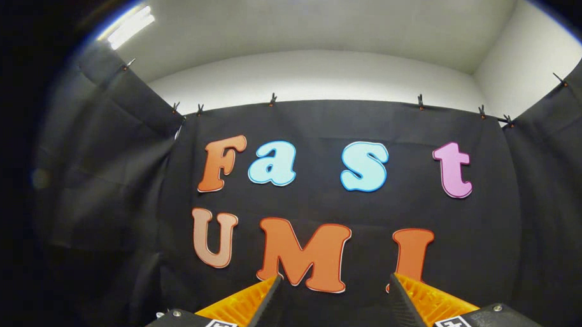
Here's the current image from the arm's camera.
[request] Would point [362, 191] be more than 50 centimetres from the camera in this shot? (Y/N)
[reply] Y.
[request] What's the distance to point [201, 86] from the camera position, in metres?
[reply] 2.22 metres.
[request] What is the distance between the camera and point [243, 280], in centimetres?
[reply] 71 centimetres.
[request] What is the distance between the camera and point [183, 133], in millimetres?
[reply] 1204 millimetres.
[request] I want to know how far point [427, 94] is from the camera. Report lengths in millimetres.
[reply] 1691 millimetres.
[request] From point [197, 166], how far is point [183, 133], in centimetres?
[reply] 34 centimetres.
